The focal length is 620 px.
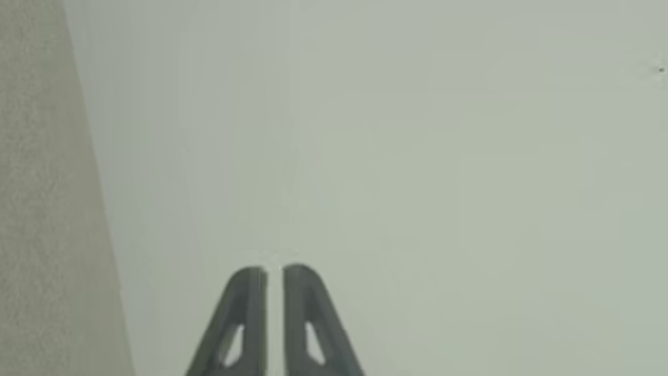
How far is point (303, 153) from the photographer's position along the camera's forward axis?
626mm

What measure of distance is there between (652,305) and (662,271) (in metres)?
0.049

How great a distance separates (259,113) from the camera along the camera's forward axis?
605mm

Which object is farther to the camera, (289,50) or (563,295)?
(563,295)

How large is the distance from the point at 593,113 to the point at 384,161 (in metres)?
0.206

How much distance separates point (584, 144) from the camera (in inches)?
24.84

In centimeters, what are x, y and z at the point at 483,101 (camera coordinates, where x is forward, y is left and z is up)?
(60.7, -14.1, 8.2)

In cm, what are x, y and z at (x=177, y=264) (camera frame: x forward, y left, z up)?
(68.8, 18.3, -8.8)

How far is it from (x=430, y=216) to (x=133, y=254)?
1.100 feet

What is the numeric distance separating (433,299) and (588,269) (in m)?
0.177

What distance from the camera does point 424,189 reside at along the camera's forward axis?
65.1 cm

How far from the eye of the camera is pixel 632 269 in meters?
0.706

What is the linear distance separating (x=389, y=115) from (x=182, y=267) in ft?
0.957

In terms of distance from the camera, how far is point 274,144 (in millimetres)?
621

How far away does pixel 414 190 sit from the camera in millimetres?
652

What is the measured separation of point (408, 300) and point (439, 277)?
47 millimetres

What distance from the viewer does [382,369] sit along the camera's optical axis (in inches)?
30.44

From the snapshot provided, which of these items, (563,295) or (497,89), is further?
(563,295)

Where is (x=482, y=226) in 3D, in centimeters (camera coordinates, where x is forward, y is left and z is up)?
(67.7, -15.9, -4.3)

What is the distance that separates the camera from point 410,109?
0.608 meters
